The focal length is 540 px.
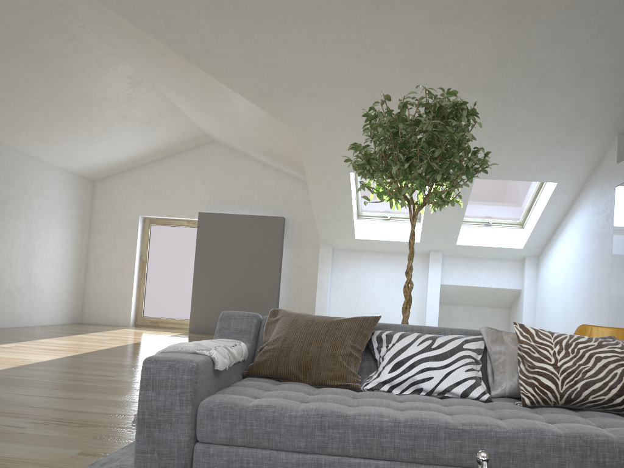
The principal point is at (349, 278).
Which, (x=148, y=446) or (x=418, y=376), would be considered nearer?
(x=148, y=446)

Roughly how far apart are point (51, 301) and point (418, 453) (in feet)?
31.1

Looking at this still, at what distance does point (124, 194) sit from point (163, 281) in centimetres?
186

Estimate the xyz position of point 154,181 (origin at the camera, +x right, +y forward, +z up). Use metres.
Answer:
(-3.78, 10.49, 1.88)

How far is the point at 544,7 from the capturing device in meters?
4.68

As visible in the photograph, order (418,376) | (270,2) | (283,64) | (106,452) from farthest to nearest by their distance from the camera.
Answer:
(283,64), (270,2), (106,452), (418,376)

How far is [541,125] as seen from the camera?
6.03m

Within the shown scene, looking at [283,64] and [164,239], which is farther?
[164,239]

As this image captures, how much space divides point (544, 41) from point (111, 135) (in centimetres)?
694

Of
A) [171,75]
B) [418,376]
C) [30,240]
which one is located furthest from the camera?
[30,240]

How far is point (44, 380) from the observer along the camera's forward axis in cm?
421

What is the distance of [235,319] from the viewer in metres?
2.68

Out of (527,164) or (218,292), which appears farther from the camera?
(218,292)

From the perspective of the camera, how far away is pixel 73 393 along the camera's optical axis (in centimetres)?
381

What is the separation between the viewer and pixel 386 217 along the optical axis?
29.0 feet

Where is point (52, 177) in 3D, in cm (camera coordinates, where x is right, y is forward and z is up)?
(-512, 931, 175)

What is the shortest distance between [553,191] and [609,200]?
1.07 meters

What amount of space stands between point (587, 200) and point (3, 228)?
840 cm

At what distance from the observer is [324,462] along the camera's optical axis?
1.81 metres

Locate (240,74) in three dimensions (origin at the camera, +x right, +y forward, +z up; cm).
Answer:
(-116, 574, 217)

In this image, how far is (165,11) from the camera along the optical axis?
5.10 m

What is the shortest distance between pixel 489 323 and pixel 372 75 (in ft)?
18.6

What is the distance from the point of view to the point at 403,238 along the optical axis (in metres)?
8.82
